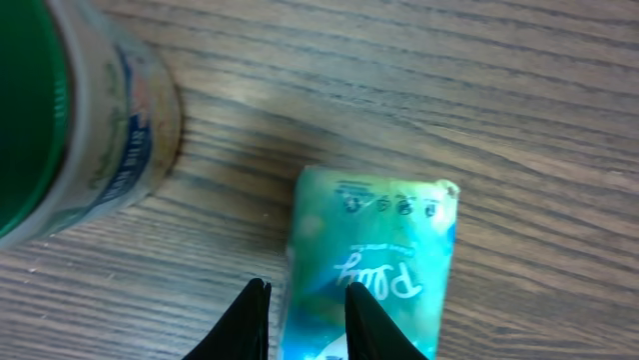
If the green-lidded jar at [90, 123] were moved slightly rightward in the frame, would it get farther from the small teal packet at [373, 230] in the image?
(1) no (2) yes
1
If the arm slides the green-lidded jar to the right in the image, does that move it toward or away from the small teal packet at [373, 230]?
(1) toward (2) away from
1
With a depth crop keeping only points farther than some threshold, which of the small teal packet at [373, 230] or the green-lidded jar could be kept while the other is removed?
(1) the green-lidded jar (2) the small teal packet
2
Suppose the green-lidded jar were placed in the small teal packet at [373, 230]'s spot. Would it appear larger in the camera image than it does now?
(1) no (2) yes
1
